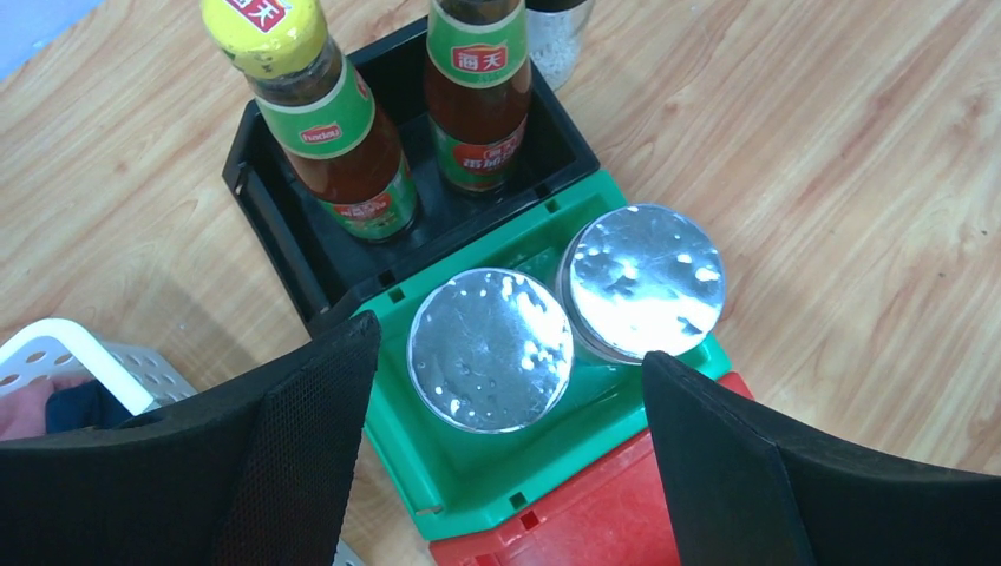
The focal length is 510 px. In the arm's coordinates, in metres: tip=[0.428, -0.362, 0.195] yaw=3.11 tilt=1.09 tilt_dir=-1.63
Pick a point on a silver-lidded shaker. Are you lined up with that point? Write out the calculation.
Silver-lidded shaker: at (491, 336)
Where the gripper would land, going straight down: (504, 357)
Offset right in the picture ≈ -0.004 m
Offset up in the picture ≈ 0.007 m
Picture right, in the arm's axes = (cos(yaw), sin(yaw)) = (cos(3.11), sin(3.11)) = (-1.000, 0.032)
Picture up, in the arm's axes = (-sin(yaw), cos(yaw)) = (-0.032, -1.000)
Move = offset right × picture right + offset up × picture up = -0.004 × (-1.000, 0.032) + 0.007 × (-0.032, -1.000) = (0.004, -0.007) m
New position = tip + move = (0.428, -0.362) + (0.004, -0.007) = (0.432, -0.369) m
Distance to move = √(0.004² + (-0.007)²) = 0.008 m
Lined up (within 0.02 m)? 0.008 < 0.02, so yes
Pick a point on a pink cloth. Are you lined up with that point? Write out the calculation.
Pink cloth: at (30, 406)
Where the gripper would land, going straight down: (504, 357)
Offset right in the picture ≈ -0.220 m
Offset up in the picture ≈ -0.021 m
Picture right, in the arm's axes = (cos(yaw), sin(yaw)) = (cos(3.11), sin(3.11)) = (-1.000, 0.032)
Picture up, in the arm's axes = (-sin(yaw), cos(yaw)) = (-0.032, -1.000)
Move = offset right × picture right + offset up × picture up = -0.220 × (-1.000, 0.032) + (-0.021) × (-0.032, -1.000) = (0.221, 0.014) m
New position = tip + move = (0.428, -0.362) + (0.221, 0.014) = (0.649, -0.348) m
Distance to move = √(0.221² + 0.014²) = 0.221 m
Lined up (within 0.02 m)? 0.221 ≥ 0.02, so no
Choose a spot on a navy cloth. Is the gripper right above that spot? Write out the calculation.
Navy cloth: at (82, 407)
Where the gripper would land, going straight down: (504, 357)
Offset right in the picture ≈ -0.197 m
Offset up in the picture ≈ -0.021 m
Picture right, in the arm's axes = (cos(yaw), sin(yaw)) = (cos(3.11), sin(3.11)) = (-1.000, 0.032)
Picture up, in the arm's axes = (-sin(yaw), cos(yaw)) = (-0.032, -1.000)
Move = offset right × picture right + offset up × picture up = -0.197 × (-1.000, 0.032) + (-0.021) × (-0.032, -1.000) = (0.198, 0.015) m
New position = tip + move = (0.428, -0.362) + (0.198, 0.015) = (0.626, -0.347) m
Distance to move = √(0.198² + 0.015²) = 0.199 m
Lined up (within 0.02 m)? 0.199 ≥ 0.02, so no
